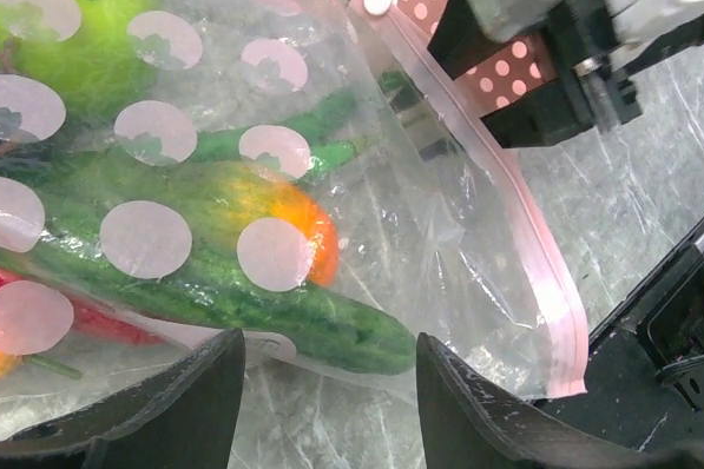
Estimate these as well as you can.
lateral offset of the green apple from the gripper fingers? left by 10.7 cm
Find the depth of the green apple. 18.2 cm
